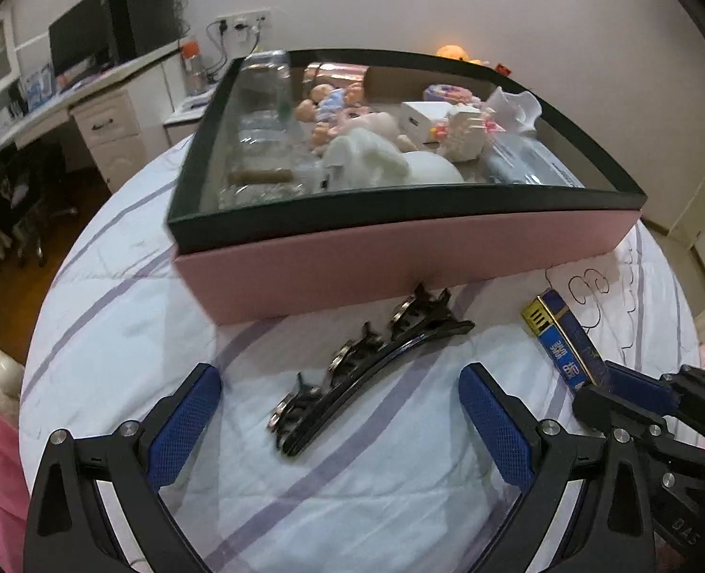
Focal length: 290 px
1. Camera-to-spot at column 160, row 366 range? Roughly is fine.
approx. 10 cm
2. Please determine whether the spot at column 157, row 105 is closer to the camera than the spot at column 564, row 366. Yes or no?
no
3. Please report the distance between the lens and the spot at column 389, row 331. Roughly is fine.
approx. 12 cm
